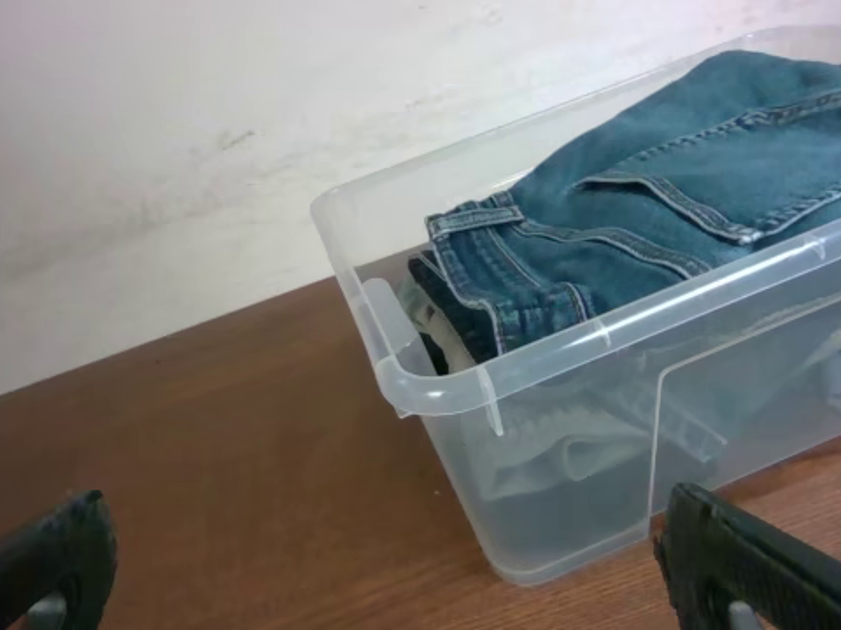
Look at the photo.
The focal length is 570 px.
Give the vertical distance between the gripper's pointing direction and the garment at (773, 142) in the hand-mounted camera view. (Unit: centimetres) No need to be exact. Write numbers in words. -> Up two centimetres.
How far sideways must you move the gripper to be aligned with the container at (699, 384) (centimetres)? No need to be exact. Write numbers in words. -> Right twelve centimetres.
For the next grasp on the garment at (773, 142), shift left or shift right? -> Right.
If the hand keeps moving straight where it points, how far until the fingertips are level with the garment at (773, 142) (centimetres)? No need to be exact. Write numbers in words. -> Twenty-six centimetres.
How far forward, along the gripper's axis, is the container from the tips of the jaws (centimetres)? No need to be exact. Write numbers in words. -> Twelve centimetres.
